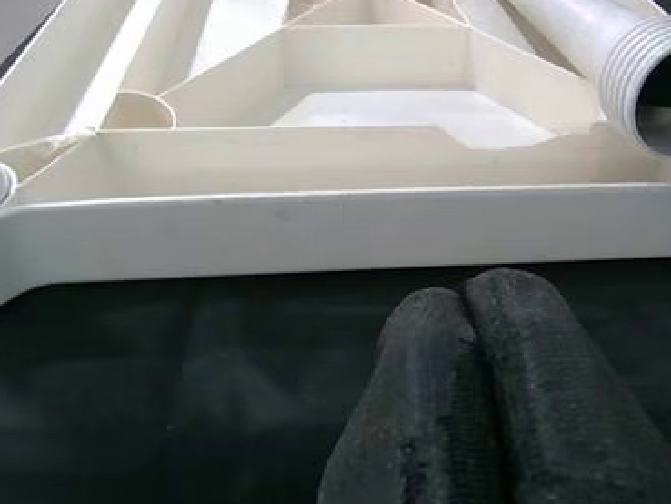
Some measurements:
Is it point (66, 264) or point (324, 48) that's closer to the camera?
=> point (66, 264)
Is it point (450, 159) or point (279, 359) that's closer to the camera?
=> point (279, 359)
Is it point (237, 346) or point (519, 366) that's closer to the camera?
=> point (519, 366)
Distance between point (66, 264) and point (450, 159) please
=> 15.3 centimetres
